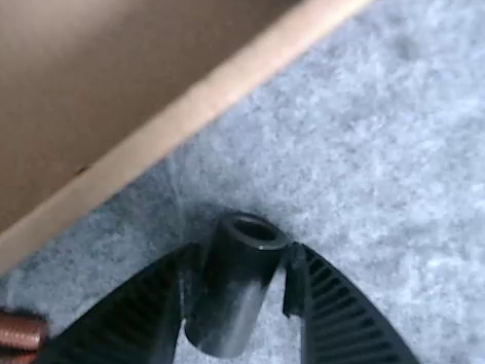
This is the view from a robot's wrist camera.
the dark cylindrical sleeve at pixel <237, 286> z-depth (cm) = 11.0
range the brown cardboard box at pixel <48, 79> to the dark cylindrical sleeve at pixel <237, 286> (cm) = 7.0
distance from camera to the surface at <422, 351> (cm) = 13.0
